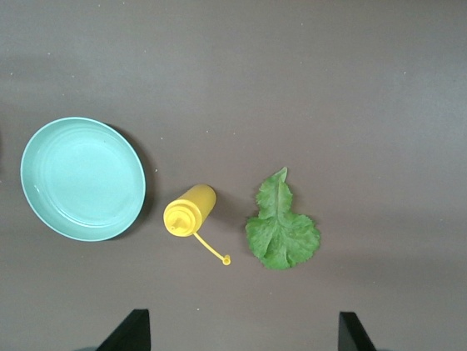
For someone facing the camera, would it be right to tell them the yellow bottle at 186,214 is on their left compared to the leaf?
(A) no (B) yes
(A) no
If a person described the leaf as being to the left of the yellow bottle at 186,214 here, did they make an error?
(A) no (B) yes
(B) yes
